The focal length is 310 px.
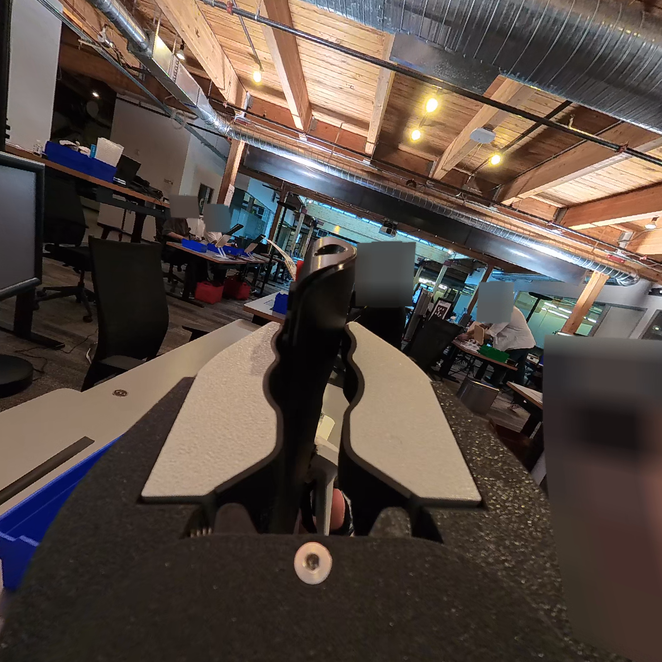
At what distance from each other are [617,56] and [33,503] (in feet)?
9.490

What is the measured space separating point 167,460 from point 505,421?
4922 millimetres

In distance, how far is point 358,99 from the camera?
4.699 m

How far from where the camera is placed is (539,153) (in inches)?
177.02

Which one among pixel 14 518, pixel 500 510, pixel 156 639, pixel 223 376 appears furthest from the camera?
pixel 14 518

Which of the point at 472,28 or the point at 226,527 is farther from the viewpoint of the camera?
the point at 472,28

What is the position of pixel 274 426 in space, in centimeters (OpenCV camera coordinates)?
(-1.4, 2.4, 7.6)

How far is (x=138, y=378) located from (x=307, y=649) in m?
1.025

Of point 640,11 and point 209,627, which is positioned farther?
point 640,11

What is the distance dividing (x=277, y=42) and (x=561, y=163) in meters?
3.708

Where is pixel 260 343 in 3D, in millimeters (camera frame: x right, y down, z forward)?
(-25, 5, 108)

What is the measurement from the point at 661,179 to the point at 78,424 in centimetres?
616.0

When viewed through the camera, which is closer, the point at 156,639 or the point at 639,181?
the point at 156,639

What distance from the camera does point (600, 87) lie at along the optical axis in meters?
1.959

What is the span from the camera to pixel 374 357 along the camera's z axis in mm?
105

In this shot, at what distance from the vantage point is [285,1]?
10.771ft

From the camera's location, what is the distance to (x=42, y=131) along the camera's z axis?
4.246 meters

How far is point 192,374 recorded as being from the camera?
3.351ft

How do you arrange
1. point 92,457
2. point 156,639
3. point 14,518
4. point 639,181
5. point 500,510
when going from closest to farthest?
point 156,639 < point 500,510 < point 14,518 < point 92,457 < point 639,181

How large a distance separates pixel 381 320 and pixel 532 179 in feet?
14.206

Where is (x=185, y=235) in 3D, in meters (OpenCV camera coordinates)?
(-2.147, -1.361, 4.502)

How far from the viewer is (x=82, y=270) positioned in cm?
260.2

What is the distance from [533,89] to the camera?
290.1 centimetres
